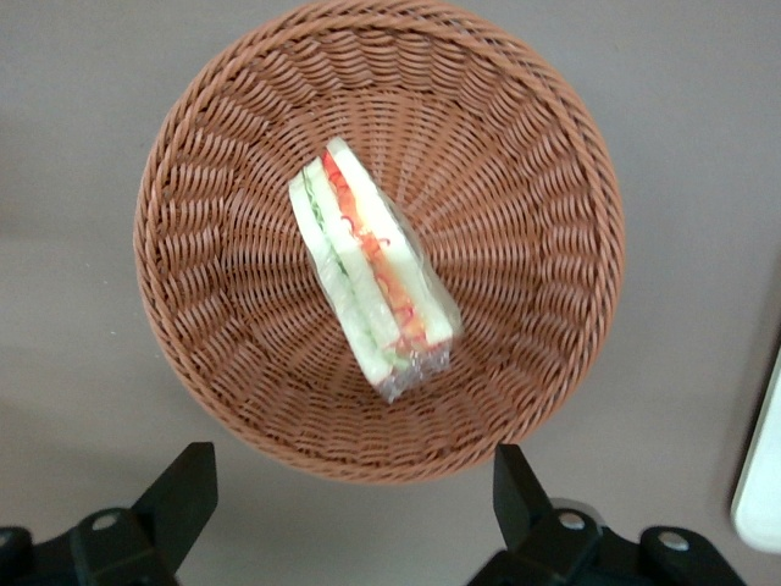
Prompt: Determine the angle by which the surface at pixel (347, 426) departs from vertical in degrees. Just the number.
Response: 30

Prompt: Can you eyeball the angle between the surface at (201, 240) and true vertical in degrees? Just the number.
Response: 33

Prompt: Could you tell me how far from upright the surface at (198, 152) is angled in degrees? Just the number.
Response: 29

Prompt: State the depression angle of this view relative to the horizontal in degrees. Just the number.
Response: 77

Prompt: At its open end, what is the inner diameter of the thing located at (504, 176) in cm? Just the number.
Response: 27

